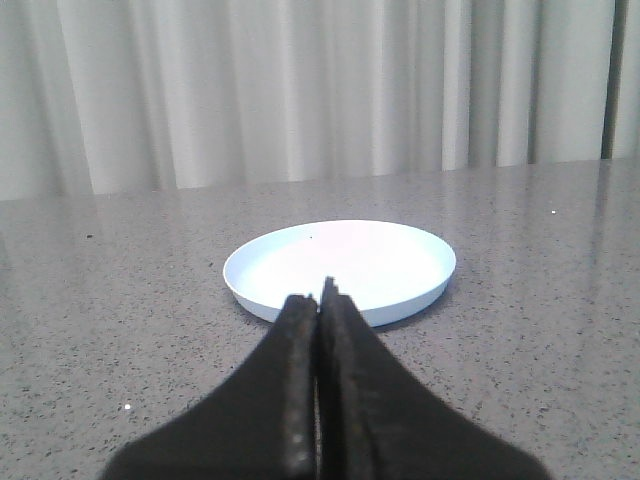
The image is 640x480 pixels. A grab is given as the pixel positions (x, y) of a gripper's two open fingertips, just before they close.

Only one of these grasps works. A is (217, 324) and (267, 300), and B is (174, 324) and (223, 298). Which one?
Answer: A

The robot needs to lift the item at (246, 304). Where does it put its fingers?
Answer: [[224, 329], [270, 301]]

